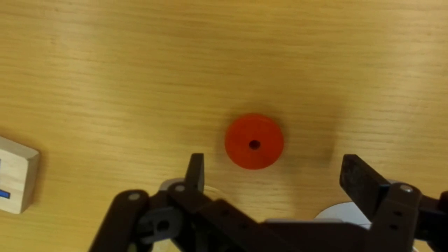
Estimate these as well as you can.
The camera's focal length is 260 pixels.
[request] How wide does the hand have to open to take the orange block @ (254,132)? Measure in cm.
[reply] Approx. 3.7 centimetres.
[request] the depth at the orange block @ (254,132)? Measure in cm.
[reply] Approx. 15.8 centimetres.
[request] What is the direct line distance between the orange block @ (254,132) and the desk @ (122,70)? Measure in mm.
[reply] Approx. 89 millimetres.
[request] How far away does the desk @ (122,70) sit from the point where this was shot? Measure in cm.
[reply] Approx. 15.7 centimetres.
